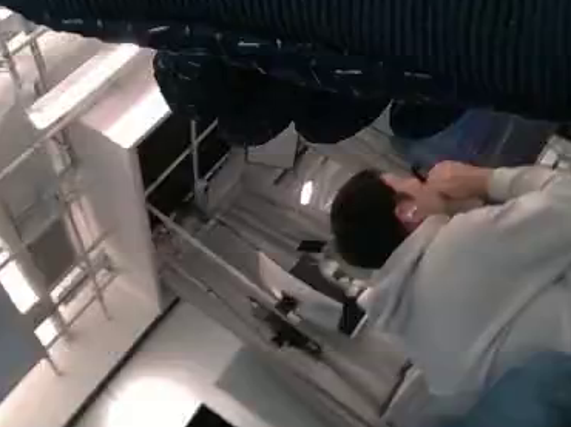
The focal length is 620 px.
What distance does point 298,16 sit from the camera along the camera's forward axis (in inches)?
2.92

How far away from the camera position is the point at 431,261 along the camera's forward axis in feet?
3.654

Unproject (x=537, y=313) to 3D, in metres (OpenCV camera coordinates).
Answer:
(0.424, 0.169, 1.072)

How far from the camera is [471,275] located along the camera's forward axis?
1.091 m

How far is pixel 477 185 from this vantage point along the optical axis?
1.323 m

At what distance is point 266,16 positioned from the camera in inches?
2.99

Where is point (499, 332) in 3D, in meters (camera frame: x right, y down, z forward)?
(0.362, 0.202, 1.078)

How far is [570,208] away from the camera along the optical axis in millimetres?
1116

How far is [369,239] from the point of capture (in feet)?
4.038

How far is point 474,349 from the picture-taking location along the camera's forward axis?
1.092m

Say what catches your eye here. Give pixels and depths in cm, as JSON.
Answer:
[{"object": "seated person", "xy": [456, 279], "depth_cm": 109.6}]
